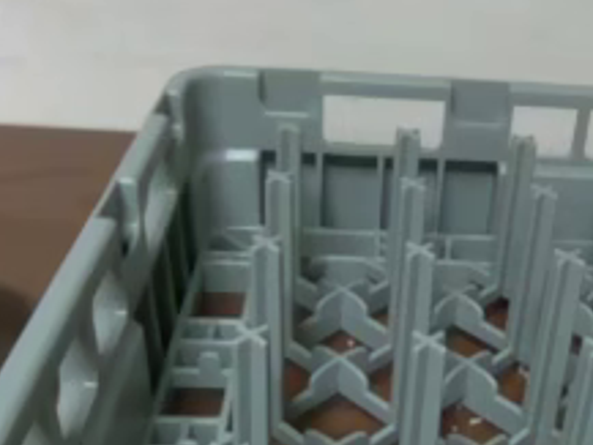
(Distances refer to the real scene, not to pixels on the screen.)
Between the spot at (217,421) and the spot at (173,31), the distance is thirteen inches.
The distance from the camera to the spot at (217,421) is fourteen inches.
A straight line from the spot at (45,211) to the spot at (542,159) would be eleven inches long.
From the viewpoint of this photo, the spot at (356,233) is eighteen inches away.
The spot at (542,159) is at a depth of seventeen inches.
Straight-line distance, the spot at (214,394) to the spot at (255,389): three inches.
The spot at (45,211) appears at a camera distance of twenty inches.
Comparing the spot at (214,394) with the spot at (255,389), the object at greater depth is the spot at (214,394).
